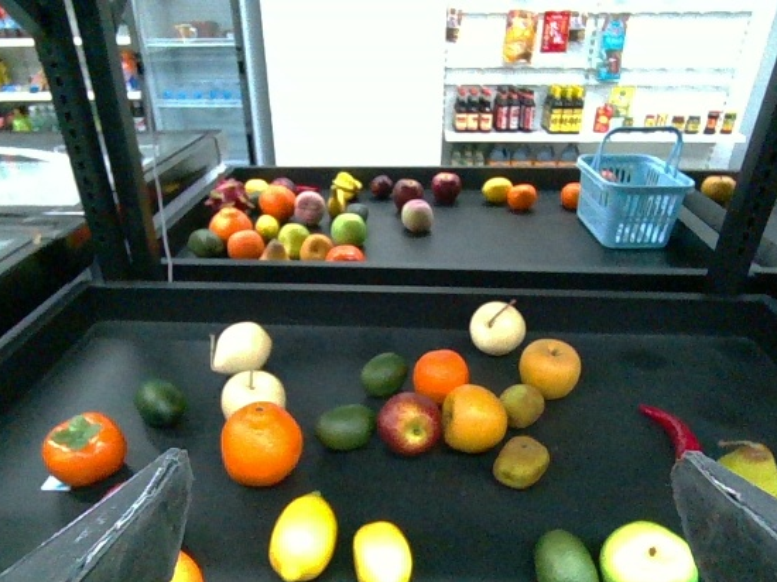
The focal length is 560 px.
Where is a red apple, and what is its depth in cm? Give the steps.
Position in the image: (411, 416)
Endpoints: (377, 423), (441, 423)
Size in the image = 441 - 377 = 64 px
True size ≈ 7.8 cm
Depth = focal length · true size / size in the image = 560 · 7.8 / 64 = 68.2 cm
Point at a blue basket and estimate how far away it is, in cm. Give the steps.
Position in the image: (630, 212)
Endpoints: (581, 187), (692, 187)
Size in the image = 692 - 581 = 111 px
True size ≈ 27.8 cm
Depth = focal length · true size / size in the image = 560 · 27.8 / 111 = 140.3 cm
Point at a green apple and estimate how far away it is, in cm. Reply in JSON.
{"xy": [650, 572], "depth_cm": 49.5}
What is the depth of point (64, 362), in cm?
89.5
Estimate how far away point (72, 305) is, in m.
0.937
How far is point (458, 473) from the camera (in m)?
0.678
